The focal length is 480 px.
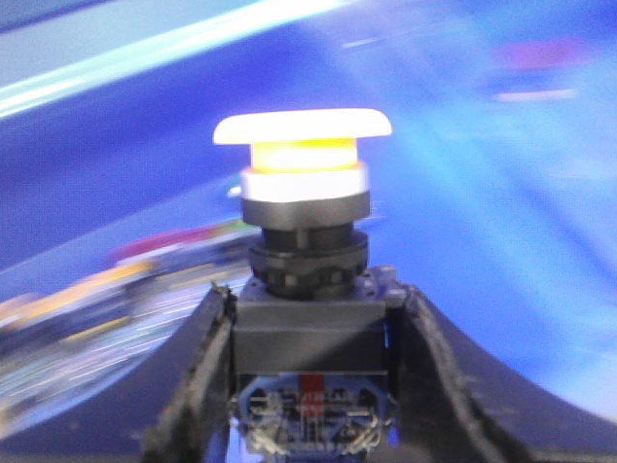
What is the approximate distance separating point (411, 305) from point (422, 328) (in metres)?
0.01

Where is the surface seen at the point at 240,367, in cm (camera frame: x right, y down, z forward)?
(-1.4, 2.9, 10.3)

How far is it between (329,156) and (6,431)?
0.34m

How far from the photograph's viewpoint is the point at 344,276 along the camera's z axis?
0.350 ft

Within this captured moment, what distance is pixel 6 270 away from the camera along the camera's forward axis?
38.7 centimetres

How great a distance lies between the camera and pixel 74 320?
0.35 metres

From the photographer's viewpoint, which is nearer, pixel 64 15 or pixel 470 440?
pixel 470 440

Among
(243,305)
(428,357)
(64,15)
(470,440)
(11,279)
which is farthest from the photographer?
(64,15)

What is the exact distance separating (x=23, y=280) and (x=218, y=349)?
14.24 inches

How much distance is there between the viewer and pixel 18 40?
0.52m

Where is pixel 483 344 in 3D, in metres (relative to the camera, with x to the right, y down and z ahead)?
(0.094, 0.061, 0.261)

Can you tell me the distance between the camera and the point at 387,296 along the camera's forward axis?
0.343 ft

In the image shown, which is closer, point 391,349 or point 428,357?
point 428,357

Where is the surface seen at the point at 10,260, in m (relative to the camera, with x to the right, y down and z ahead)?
(-0.235, 0.022, 0.384)

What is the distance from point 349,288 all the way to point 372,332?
0.01 meters

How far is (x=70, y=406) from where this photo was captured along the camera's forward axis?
0.33 metres

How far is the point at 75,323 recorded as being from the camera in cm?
35.4

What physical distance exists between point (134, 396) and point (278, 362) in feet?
0.12

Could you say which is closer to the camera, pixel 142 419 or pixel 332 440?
pixel 142 419

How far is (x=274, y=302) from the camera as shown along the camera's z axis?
104 mm

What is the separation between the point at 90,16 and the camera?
0.54m

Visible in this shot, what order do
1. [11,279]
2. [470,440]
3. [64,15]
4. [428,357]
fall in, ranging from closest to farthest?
[470,440] → [428,357] → [11,279] → [64,15]

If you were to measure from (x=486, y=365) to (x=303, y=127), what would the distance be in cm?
5.5
